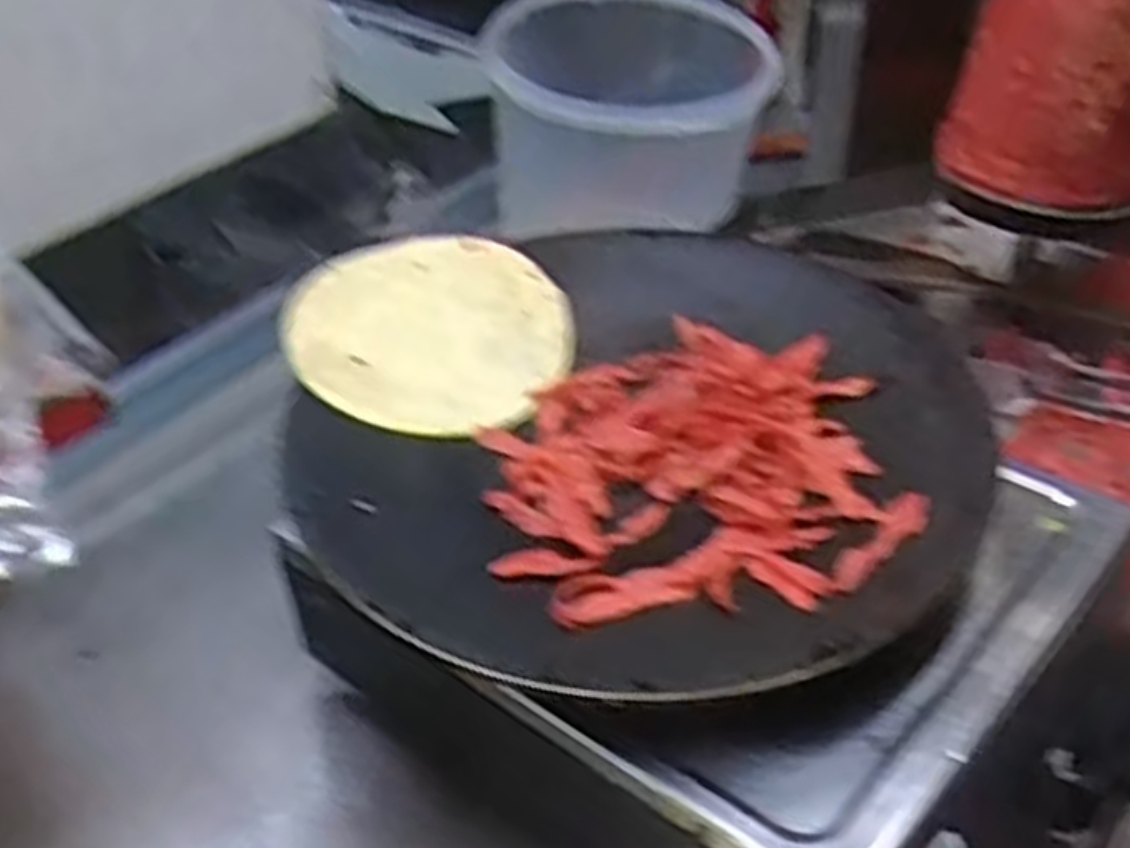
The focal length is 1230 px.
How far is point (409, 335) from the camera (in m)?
0.648
